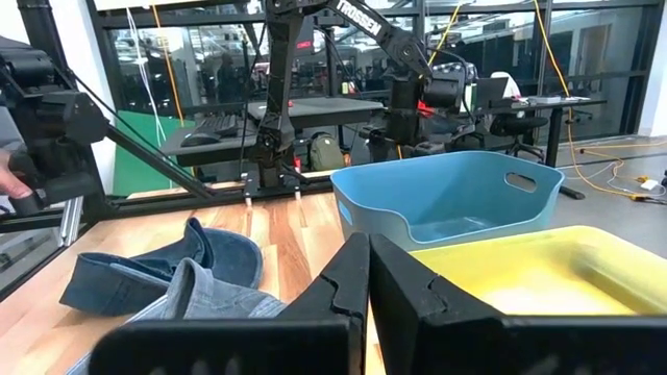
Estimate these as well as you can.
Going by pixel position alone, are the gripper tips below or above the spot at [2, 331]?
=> above
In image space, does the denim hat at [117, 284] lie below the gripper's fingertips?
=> yes
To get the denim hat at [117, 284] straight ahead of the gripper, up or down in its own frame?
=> down
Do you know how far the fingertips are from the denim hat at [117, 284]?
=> 39.1 cm
